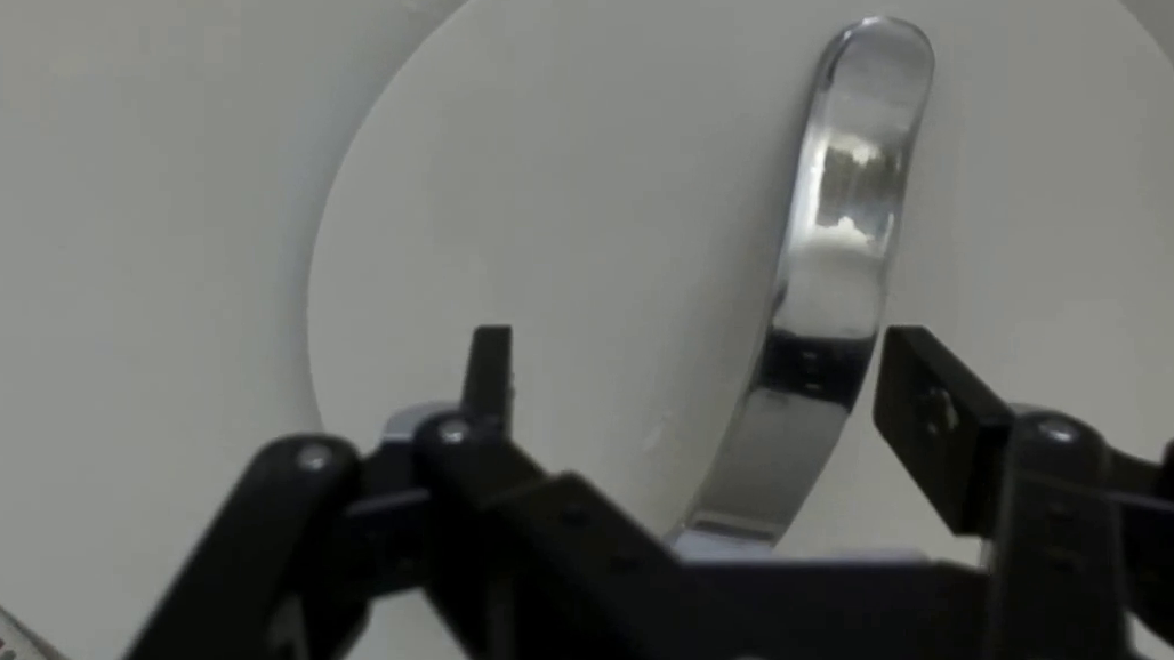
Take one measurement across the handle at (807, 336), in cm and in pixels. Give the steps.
Physical span: about 11.7 cm
Endpoints: (750, 535), (900, 21)
Span in the image = sqrt((900 - 750)^2 + (535 - 21)^2) = 535 px
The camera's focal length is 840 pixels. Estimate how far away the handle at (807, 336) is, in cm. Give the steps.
Depth = focal length * physical span / span in the image = 840 * 11.7 / 535 = 18.4 cm
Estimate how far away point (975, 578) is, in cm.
9.1
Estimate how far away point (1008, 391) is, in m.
0.19
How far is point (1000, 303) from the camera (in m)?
0.18
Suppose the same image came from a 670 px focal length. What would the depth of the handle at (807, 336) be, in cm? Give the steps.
Depth = focal length * physical span / span in the image = 670 * 11.7 / 535 = 14.7 cm
